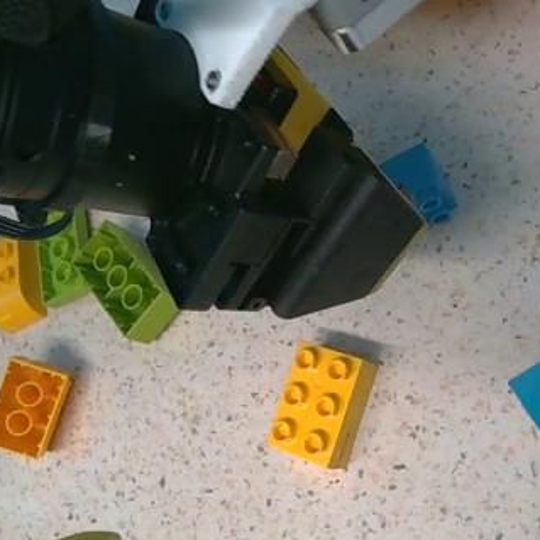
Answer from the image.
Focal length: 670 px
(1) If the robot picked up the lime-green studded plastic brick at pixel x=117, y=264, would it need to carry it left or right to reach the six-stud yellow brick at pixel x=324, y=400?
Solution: right
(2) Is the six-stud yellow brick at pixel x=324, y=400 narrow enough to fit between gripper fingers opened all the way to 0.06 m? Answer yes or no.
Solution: yes
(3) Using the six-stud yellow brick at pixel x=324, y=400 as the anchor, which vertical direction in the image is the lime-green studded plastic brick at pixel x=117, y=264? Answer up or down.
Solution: up
